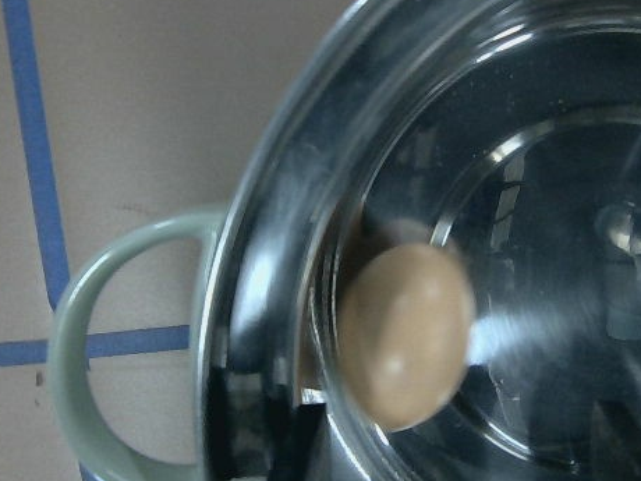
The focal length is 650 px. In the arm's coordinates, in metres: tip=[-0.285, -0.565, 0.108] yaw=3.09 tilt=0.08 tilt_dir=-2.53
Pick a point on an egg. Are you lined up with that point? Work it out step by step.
Egg: pixel (407, 307)
Where the gripper would land: (440, 387)
Error right in the picture: about -0.009 m
Error up in the picture: about 0.026 m
Picture right, in the arm's axes = (cos(yaw), sin(yaw)) = (cos(3.09), sin(3.09)) = (-0.999, 0.052)
Picture up, in the arm's axes = (-sin(yaw), cos(yaw)) = (-0.052, -0.999)
Move = error right * picture right + error up * picture up = -0.009 * (-0.999, 0.052) + 0.026 * (-0.052, -0.999) = (0.008, -0.026) m
Goal = tip + move = (-0.285, -0.565) + (0.008, -0.026) = (-0.277, -0.591) m
Length of the move = sqrt(0.008^2 + (-0.026)^2) = 0.027 m
Lined up (within 0.02 m)? 0.027 >= 0.02, so no
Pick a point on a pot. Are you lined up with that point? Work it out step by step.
Pot: pixel (590, 87)
Where the gripper would land: (440, 387)
Error right in the picture: about 0.057 m
Error up in the picture: about 0.093 m
Picture right, in the arm's axes = (cos(yaw), sin(yaw)) = (cos(3.09), sin(3.09)) = (-0.999, 0.052)
Picture up, in the arm's axes = (-sin(yaw), cos(yaw)) = (-0.052, -0.999)
Move = error right * picture right + error up * picture up = 0.057 * (-0.999, 0.052) + 0.093 * (-0.052, -0.999) = (-0.062, -0.090) m
Goal = tip + move = (-0.285, -0.565) + (-0.062, -0.090) = (-0.347, -0.655) m
Length of the move = sqrt((-0.062)^2 + (-0.090)^2) = 0.109 m
Lined up (within 0.02 m)? 0.109 >= 0.02, so no
